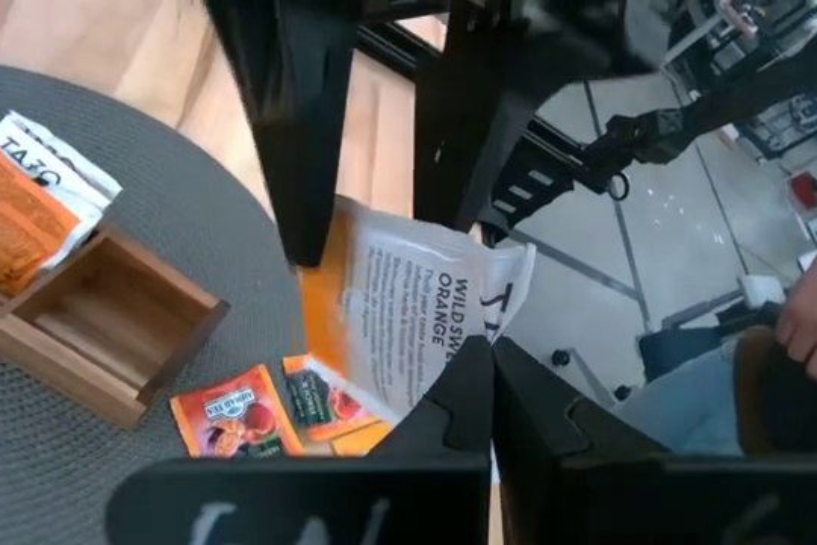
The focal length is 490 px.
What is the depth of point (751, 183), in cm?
510.6
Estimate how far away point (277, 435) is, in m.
0.34
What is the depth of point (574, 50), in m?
0.14
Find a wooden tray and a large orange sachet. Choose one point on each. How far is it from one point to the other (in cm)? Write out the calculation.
Wooden tray: at (111, 323), depth ~ 30.3 cm
Large orange sachet: at (232, 415), depth ~ 32.6 cm
Offset across the image ~ 9.2 cm
Depth offset = 32.6 - 30.3 = 2.3 cm
Distance = sqrt(offset across the image**2 + depth offset**2) = sqrt(9.2**2 + 2.3**2) = 9.5 cm
